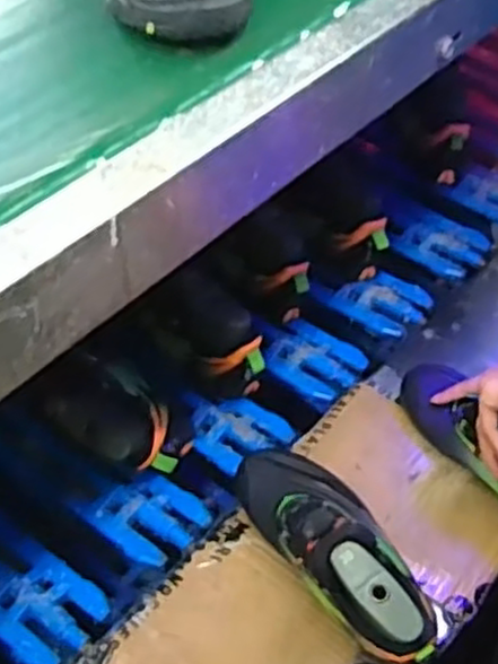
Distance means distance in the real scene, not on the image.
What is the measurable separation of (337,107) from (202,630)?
1.507 feet

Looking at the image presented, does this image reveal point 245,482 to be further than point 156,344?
No

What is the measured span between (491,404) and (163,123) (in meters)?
0.37

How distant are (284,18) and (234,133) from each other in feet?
0.48

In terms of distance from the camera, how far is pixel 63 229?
520mm

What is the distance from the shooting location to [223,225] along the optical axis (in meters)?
0.63

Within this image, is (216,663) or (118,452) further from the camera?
(118,452)

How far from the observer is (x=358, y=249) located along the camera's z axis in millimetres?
1042

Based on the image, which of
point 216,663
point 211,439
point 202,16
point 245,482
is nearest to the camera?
point 202,16

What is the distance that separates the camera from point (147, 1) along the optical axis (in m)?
0.66

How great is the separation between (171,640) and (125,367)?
329 millimetres

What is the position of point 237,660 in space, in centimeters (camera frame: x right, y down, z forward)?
(-1.1, 29.1, 69.9)

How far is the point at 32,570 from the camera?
2.685 ft

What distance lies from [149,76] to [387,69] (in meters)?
0.20

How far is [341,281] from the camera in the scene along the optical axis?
3.439ft

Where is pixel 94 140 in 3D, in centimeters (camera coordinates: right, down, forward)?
(-10.1, -12.4, 58.5)

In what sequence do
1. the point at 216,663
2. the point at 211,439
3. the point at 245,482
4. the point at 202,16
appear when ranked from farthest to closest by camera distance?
1. the point at 211,439
2. the point at 245,482
3. the point at 216,663
4. the point at 202,16

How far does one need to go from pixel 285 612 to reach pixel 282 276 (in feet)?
1.36

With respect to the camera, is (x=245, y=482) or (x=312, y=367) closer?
(x=245, y=482)

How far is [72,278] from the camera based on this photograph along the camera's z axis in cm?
52.7

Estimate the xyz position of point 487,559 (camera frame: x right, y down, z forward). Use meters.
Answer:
(0.233, 0.222, 0.768)

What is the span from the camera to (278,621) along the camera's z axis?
2.389ft

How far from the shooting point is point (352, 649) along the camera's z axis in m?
0.71
